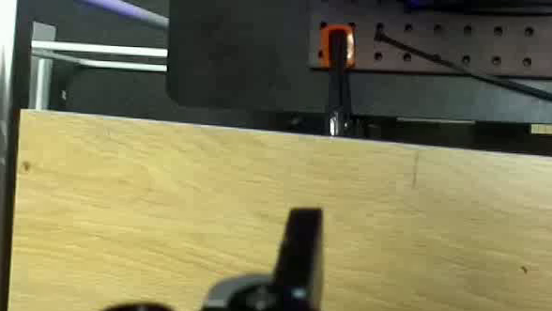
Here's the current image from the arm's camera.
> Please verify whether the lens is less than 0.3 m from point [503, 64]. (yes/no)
no
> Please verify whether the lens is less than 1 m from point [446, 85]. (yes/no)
yes
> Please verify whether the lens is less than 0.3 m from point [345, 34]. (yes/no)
no
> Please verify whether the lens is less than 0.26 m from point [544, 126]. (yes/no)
no
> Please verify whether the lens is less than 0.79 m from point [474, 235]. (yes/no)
yes
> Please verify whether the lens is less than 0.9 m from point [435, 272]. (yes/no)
yes
